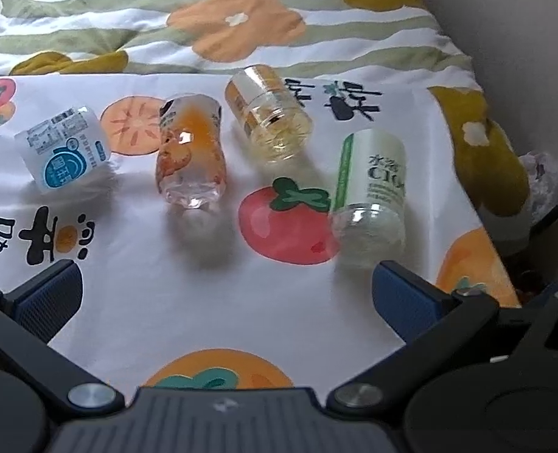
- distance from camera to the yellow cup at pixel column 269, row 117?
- about 390 mm
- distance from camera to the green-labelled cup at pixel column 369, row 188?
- about 350 mm
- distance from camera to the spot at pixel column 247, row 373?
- about 321 mm
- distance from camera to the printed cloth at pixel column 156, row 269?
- about 359 mm
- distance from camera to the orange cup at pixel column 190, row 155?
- about 351 mm
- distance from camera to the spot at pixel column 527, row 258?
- about 902 mm
